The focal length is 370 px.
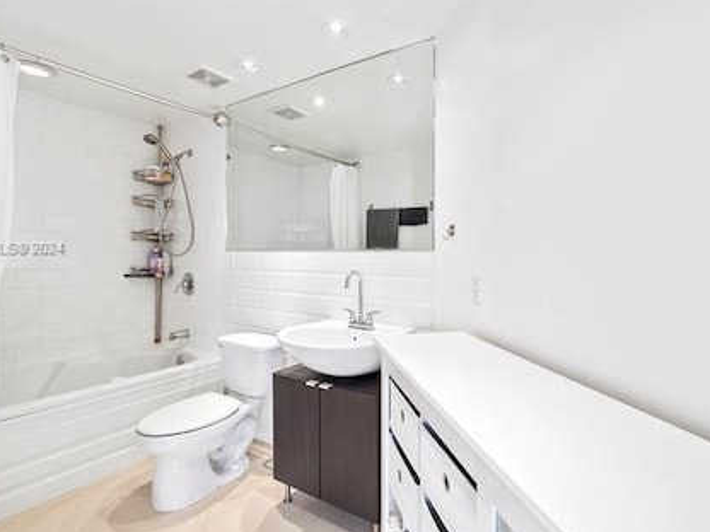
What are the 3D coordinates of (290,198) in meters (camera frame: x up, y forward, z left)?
(0.46, 2.46, 0.40)

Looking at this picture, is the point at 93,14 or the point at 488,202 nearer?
the point at 488,202

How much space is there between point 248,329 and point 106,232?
53.4 inches

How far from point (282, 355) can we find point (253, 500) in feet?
2.39

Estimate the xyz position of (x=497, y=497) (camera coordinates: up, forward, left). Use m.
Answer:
(-0.36, 0.58, -0.23)

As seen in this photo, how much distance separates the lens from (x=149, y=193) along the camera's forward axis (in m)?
3.14

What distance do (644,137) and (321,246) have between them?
1.78 m

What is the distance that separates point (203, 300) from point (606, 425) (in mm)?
2810

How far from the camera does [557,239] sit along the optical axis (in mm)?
945

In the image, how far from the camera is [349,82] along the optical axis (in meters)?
2.06

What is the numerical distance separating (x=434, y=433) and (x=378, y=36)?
1.74 m

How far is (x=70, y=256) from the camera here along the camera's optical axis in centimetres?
281

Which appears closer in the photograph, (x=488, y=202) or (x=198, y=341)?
(x=488, y=202)

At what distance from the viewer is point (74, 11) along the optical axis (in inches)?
66.2

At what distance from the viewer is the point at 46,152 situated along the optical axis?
2.65 m

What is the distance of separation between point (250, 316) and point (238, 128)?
1.34m

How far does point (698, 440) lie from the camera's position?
0.57 m

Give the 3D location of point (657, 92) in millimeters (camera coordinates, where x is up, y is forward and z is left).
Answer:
(350, 664, -613)

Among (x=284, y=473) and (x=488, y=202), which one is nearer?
(x=488, y=202)

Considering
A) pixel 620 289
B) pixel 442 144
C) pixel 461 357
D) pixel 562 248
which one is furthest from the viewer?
pixel 442 144

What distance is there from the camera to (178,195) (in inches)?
121

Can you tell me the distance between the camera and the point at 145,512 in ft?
6.38

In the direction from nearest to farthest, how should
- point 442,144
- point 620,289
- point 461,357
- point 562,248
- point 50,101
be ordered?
point 620,289, point 562,248, point 461,357, point 442,144, point 50,101
